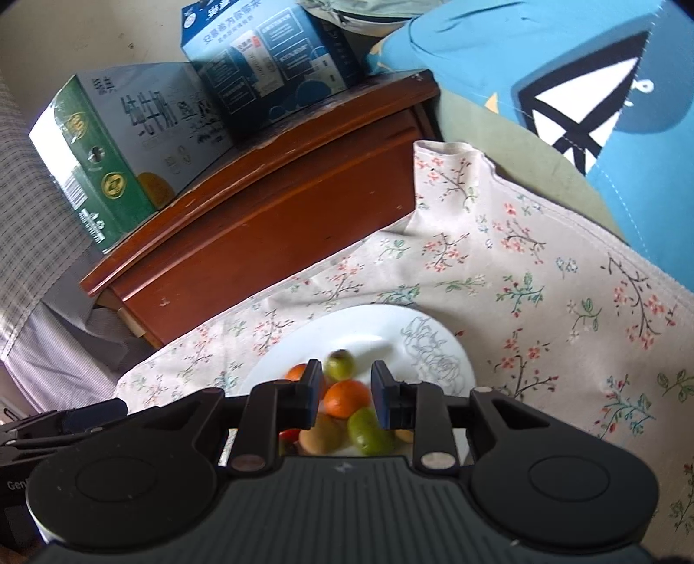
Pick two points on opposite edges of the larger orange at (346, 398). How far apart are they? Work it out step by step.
Actual size: about 2.4 cm
Endpoints: (336, 382), (354, 412)
Apparent size = sqrt((354 - 336)^2 + (412 - 382)^2) = 35 px
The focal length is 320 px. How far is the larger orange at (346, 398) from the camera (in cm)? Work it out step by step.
Depth = focal length * actual size / apparent size = 320 * 2.4 / 35 = 21.9 cm
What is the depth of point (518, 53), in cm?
12.4
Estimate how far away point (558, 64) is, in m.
0.102
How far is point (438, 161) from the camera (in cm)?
26.4
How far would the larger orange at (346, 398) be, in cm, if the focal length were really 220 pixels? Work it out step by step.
Depth = focal length * actual size / apparent size = 220 * 2.4 / 35 = 15.1 cm
